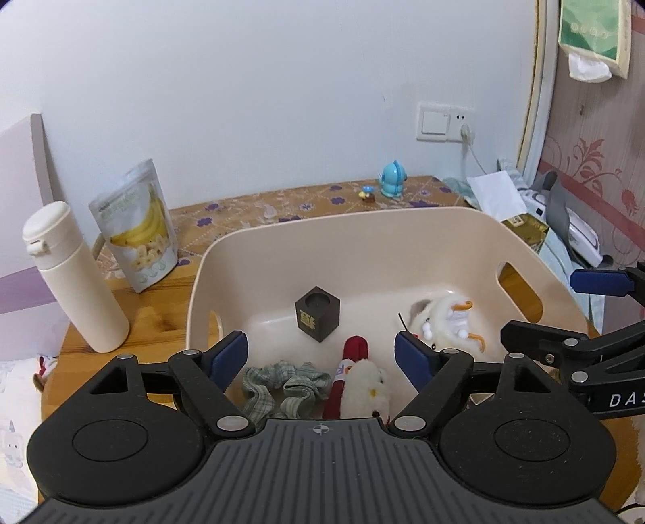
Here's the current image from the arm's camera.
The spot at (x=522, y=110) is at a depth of 62.8 cm.
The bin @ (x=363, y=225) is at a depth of 29.2 cm.
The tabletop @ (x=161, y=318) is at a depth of 33.6 cm.
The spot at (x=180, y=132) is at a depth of 47.4 cm.
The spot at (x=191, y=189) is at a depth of 54.8 cm.
